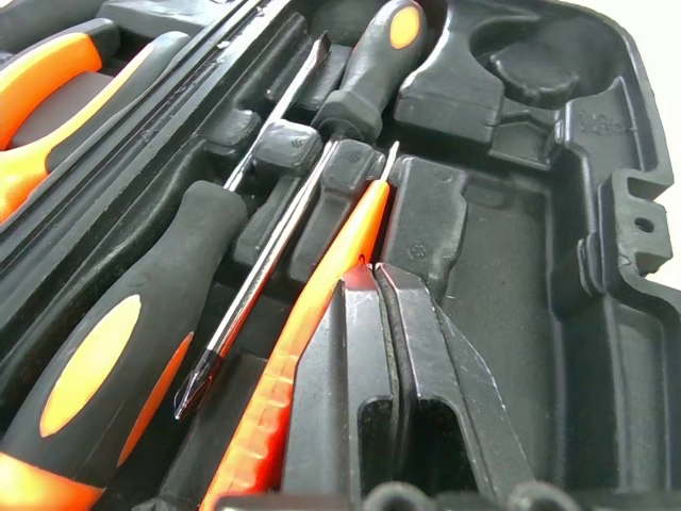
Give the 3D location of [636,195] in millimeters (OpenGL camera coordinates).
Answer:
(86, 18, -120)

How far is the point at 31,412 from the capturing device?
81 mm

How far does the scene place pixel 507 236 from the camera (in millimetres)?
134

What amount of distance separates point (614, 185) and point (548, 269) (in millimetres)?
30

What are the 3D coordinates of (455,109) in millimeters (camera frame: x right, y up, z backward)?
(41, 52, -146)

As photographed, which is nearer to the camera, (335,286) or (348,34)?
(335,286)

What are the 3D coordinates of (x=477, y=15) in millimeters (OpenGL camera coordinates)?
(61, 107, -182)

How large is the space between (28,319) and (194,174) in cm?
5.8

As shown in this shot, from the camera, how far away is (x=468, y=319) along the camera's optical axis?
0.117m

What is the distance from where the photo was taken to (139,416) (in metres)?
0.089

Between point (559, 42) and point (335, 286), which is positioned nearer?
point (335, 286)

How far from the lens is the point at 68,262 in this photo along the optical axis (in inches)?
3.90

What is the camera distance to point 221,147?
13.1cm

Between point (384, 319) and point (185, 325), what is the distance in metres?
0.052

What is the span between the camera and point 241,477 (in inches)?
2.51

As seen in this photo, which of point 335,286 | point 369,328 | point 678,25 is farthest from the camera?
point 678,25

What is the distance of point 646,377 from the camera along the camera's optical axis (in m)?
0.092

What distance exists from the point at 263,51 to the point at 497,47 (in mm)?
102

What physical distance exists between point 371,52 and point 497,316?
10.7 centimetres

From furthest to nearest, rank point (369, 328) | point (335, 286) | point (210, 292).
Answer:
point (210, 292), point (335, 286), point (369, 328)

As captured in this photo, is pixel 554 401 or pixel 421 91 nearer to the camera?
pixel 554 401

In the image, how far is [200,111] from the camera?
0.435 ft

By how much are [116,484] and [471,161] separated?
0.139m
